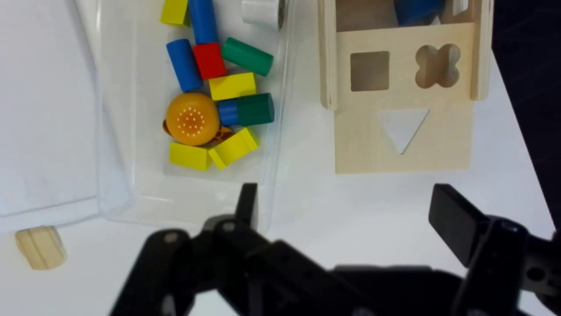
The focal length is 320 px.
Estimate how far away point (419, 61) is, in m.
0.293
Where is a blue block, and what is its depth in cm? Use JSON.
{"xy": [180, 51], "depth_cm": 38.8}
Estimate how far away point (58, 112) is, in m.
0.443
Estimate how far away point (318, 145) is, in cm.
42.8
